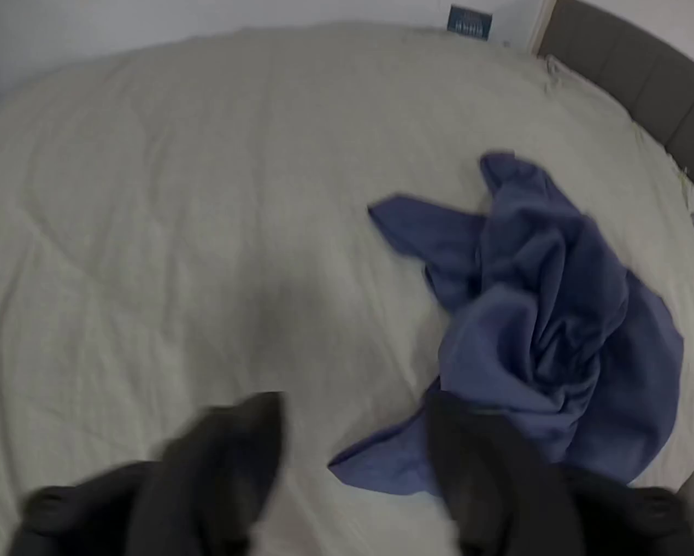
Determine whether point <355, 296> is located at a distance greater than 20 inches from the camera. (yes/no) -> no
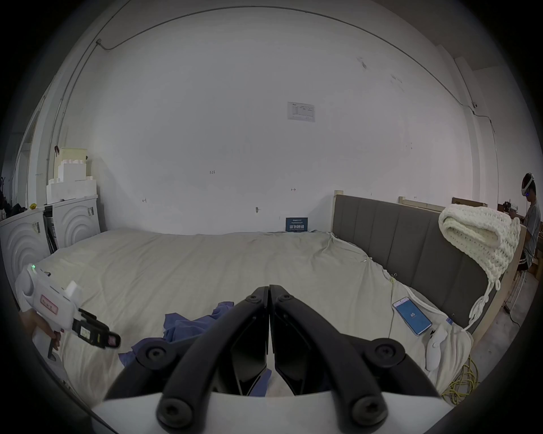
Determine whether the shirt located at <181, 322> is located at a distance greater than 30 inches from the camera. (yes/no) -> no
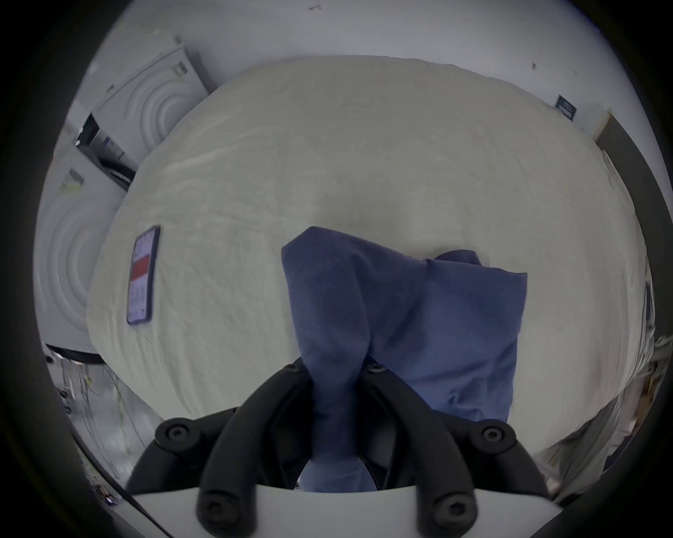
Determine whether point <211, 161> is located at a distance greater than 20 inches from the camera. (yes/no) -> no
